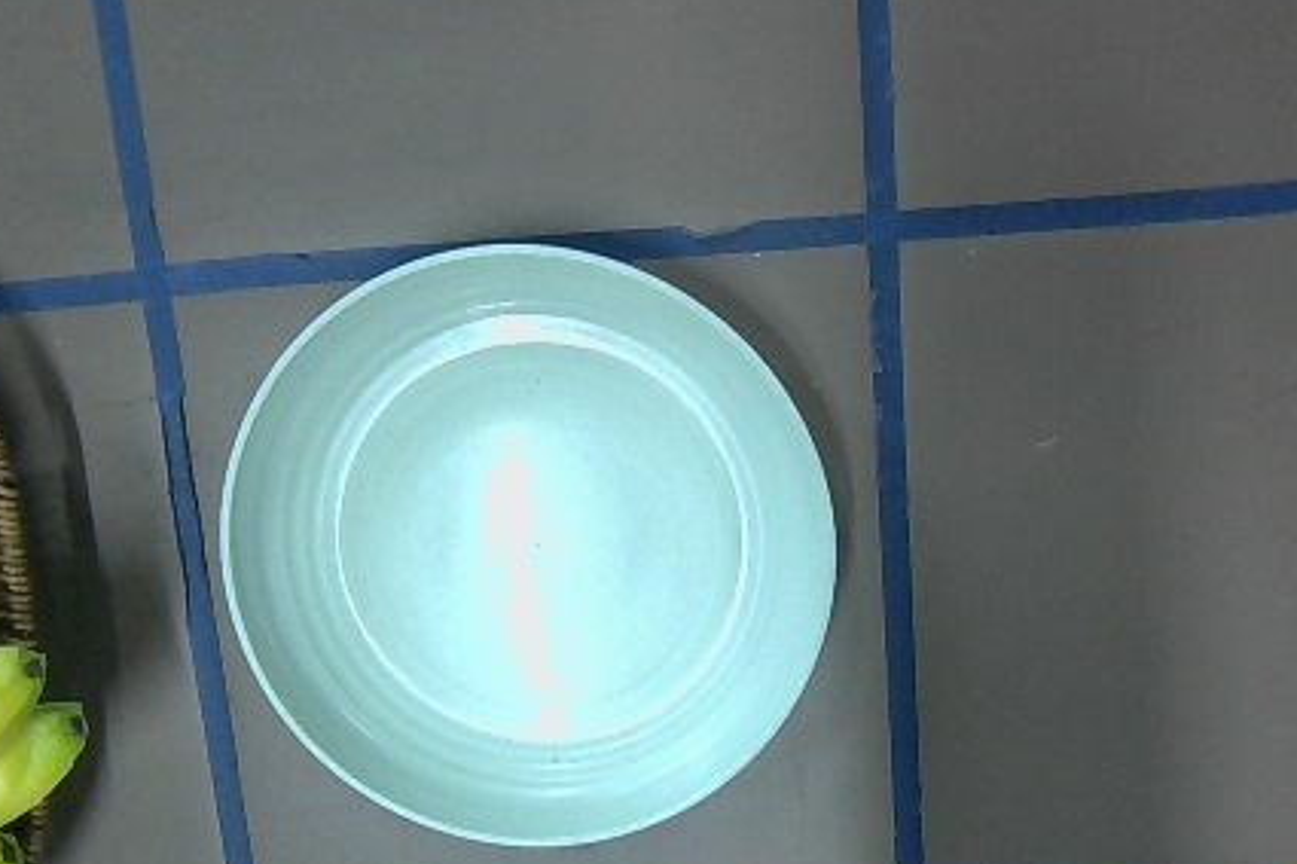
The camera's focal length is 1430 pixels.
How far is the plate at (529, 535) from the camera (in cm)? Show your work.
Actual size ≈ 19.7 cm
Opposite edges: (221, 544), (834, 544)
Apparent size = 834 - 221 = 613 px
Distance = focal length · actual size / apparent size = 1430 · 19.7 / 613 = 46.0 cm
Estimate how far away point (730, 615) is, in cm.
47.4
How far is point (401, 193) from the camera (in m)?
0.458
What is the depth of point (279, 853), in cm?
50.8
